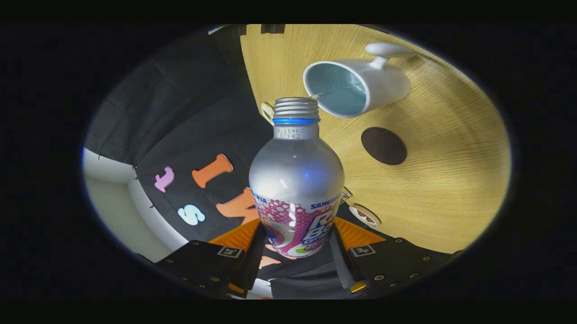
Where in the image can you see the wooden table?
(450, 180)

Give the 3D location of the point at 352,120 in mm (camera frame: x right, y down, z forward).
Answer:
(112, -101, 244)

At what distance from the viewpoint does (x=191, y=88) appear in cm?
60.5

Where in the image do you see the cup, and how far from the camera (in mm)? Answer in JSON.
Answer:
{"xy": [355, 87], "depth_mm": 143}

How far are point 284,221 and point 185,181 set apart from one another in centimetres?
89.9

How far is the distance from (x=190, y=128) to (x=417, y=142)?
3.285 ft

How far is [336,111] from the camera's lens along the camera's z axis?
0.136 m

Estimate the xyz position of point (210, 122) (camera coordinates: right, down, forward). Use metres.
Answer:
(-0.485, -0.312, 0.740)

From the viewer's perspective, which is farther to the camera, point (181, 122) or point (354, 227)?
point (181, 122)

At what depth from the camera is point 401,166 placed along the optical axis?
210 millimetres

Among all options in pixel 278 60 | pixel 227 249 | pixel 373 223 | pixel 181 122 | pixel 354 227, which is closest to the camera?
pixel 227 249

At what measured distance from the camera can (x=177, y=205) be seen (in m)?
0.706

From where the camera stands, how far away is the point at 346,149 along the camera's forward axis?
0.332 meters

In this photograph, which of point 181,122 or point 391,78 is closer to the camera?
point 391,78

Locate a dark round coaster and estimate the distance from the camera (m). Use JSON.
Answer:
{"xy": [383, 146], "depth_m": 0.219}

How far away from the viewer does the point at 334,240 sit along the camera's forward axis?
106mm

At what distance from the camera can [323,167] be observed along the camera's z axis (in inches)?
3.29

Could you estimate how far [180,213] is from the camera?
70.9 centimetres

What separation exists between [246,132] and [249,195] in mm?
416

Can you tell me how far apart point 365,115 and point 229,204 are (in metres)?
0.839
